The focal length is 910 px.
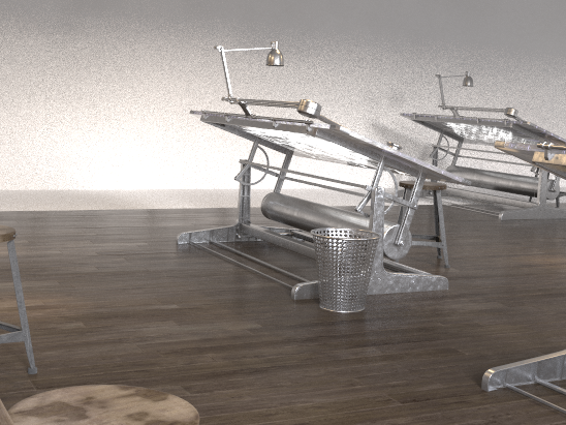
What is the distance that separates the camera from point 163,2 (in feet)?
30.9

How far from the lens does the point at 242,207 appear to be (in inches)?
255

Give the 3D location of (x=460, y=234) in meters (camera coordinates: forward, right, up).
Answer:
(7.39, 1.42, -0.17)

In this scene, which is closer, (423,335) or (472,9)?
(423,335)

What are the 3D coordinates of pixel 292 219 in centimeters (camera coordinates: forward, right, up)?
(603, 6, -4)

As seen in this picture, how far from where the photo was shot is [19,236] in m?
6.29

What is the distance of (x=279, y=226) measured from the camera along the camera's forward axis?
7323 mm

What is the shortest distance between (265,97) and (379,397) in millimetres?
7088

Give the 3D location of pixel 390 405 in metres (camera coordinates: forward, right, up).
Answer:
(3.21, 0.37, -0.66)

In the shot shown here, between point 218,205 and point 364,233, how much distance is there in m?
3.48

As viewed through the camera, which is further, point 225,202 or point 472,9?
point 472,9

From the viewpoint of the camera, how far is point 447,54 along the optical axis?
36.5 ft

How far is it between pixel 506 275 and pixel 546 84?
6839mm

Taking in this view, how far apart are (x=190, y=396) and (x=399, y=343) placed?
1.15 m

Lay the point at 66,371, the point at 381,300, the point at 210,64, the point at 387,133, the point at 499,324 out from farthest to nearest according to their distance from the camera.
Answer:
1. the point at 387,133
2. the point at 210,64
3. the point at 381,300
4. the point at 499,324
5. the point at 66,371

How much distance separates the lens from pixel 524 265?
6117 millimetres

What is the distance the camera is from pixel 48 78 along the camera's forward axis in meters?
8.99

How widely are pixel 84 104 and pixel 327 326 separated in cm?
564

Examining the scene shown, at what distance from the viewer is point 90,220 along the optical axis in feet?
23.5

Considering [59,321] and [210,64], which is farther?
[210,64]

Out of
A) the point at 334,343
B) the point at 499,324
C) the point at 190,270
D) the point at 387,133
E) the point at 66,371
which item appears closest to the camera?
the point at 66,371

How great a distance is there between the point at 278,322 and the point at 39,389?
136 centimetres

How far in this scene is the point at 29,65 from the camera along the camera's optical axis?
350 inches
